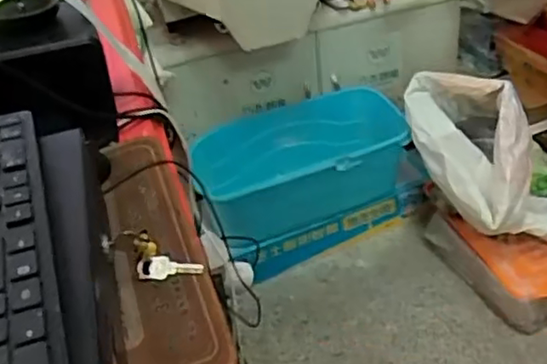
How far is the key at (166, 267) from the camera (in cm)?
52.6
